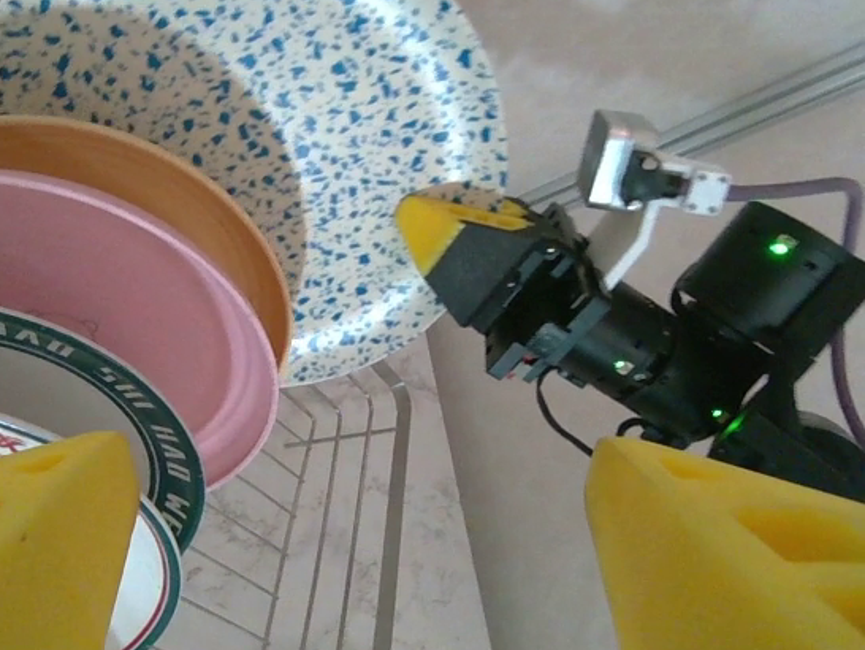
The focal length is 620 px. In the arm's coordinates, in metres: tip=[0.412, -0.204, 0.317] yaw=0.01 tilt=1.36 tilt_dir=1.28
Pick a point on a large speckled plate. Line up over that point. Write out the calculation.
Large speckled plate: pixel (260, 35)
Spot straight below the gripper: left of the image
Error right in the image ≈ 0.013 m
Error up in the image ≈ 0.216 m
Image right, in the arm's axes = (cos(yaw), sin(yaw)) = (cos(0.01), sin(0.01)) = (1.000, 0.010)
Image up, in the arm's axes = (-sin(yaw), cos(yaw)) = (-0.010, 1.000)
Move = error right × image right + error up × image up = 0.013 × (1.000, 0.010) + 0.216 × (-0.010, 1.000) = (0.011, 0.216) m
Goal = tip + move = (0.412, -0.204) + (0.011, 0.216) = (0.423, 0.012) m
Length of the move = √(0.011² + 0.216²) = 0.216 m
Lined up already (within 0.02 m)? 0.216 ≥ 0.02, so no
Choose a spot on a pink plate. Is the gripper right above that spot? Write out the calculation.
Pink plate: pixel (53, 249)
Spot straight below the gripper: left of the image
Error right in the image ≈ -0.003 m
Error up in the image ≈ 0.119 m
Image right, in the arm's axes = (cos(yaw), sin(yaw)) = (cos(0.01), sin(0.01)) = (1.000, 0.010)
Image up, in the arm's axes = (-sin(yaw), cos(yaw)) = (-0.010, 1.000)
Move = error right × image right + error up × image up = -0.003 × (1.000, 0.010) + 0.119 × (-0.010, 1.000) = (-0.004, 0.119) m
Goal = tip + move = (0.412, -0.204) + (-0.004, 0.119) = (0.408, -0.085) m
Length of the move = √((-0.004)² + 0.119²) = 0.119 m
Lined up (within 0.02 m)? 0.119 ≥ 0.02, so no
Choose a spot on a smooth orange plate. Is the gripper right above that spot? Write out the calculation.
Smooth orange plate: pixel (106, 159)
Spot straight below the gripper: left of the image
Error right in the image ≈ -0.006 m (as if seen from straight overhead; perspective puts the point's pixel right of the landing spot)
Error up in the image ≈ 0.151 m
Image right, in the arm's axes = (cos(yaw), sin(yaw)) = (cos(0.01), sin(0.01)) = (1.000, 0.010)
Image up, in the arm's axes = (-sin(yaw), cos(yaw)) = (-0.010, 1.000)
Move = error right × image right + error up × image up = -0.006 × (1.000, 0.010) + 0.151 × (-0.010, 1.000) = (-0.008, 0.151) m
Goal = tip + move = (0.412, -0.204) + (-0.008, 0.151) = (0.404, -0.053) m
Length of the move = √((-0.008)² + 0.151²) = 0.151 m
Lined up (within 0.02 m)? 0.151 ≥ 0.02, so no
